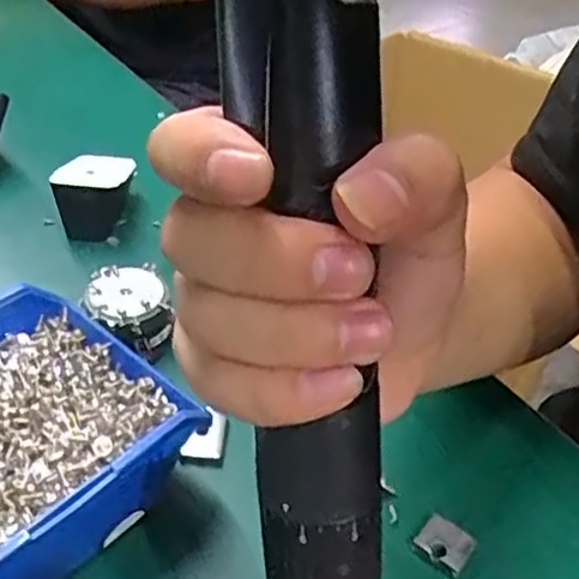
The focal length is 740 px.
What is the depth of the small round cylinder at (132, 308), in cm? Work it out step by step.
Endpoints: (148, 265), (148, 361)
Actual size ≈ 5.1 cm
Size in the image = 361 - 265 = 96 px
Depth = focal length · actual size / size in the image = 740 · 5.1 / 96 = 39.3 cm
